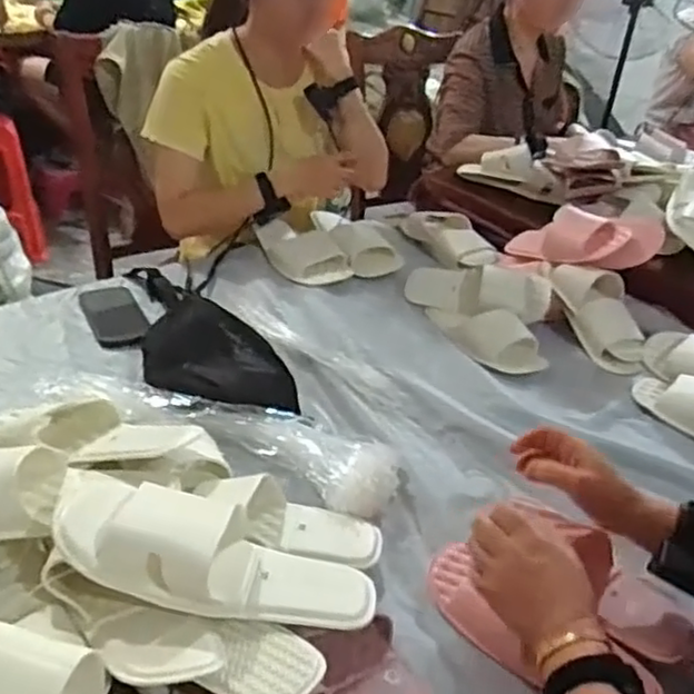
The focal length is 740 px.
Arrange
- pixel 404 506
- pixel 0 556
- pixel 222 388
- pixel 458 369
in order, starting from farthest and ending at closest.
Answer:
pixel 458 369 > pixel 222 388 > pixel 404 506 > pixel 0 556

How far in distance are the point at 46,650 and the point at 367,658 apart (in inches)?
10.70

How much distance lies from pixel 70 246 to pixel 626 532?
7.025ft

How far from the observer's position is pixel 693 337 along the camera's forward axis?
1.03 meters

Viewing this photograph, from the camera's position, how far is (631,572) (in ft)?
2.39

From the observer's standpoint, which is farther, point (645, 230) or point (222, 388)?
point (645, 230)

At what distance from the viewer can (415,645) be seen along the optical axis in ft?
2.17

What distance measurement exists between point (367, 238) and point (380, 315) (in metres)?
0.18

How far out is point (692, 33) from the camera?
75.31 inches

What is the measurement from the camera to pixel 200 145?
4.032 ft

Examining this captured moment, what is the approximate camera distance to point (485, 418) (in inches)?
37.34

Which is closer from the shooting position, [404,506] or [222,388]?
[404,506]

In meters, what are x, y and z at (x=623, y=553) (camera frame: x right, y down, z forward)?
(0.277, 0.207, 0.741)

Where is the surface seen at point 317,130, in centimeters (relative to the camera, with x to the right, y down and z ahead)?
(-5.2, -38.4, 130.9)

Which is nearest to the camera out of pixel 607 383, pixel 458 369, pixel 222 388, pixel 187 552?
pixel 187 552

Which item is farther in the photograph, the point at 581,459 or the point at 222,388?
the point at 222,388

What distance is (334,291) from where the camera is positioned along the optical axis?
1.18m

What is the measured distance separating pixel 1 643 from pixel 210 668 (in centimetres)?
14.5

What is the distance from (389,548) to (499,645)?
14.2 centimetres

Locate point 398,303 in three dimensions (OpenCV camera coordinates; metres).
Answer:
(0.082, -0.069, 1.165)

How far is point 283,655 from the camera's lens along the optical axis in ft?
1.87

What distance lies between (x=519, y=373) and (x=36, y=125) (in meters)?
2.26

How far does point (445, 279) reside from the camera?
1.17 meters
